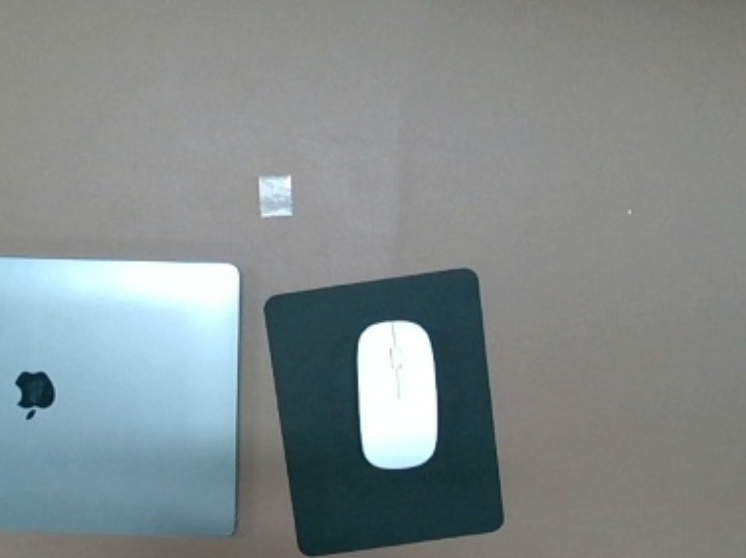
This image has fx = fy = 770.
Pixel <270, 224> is 0.000 m above the tabletop.
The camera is 0.587 m above the tabletop.
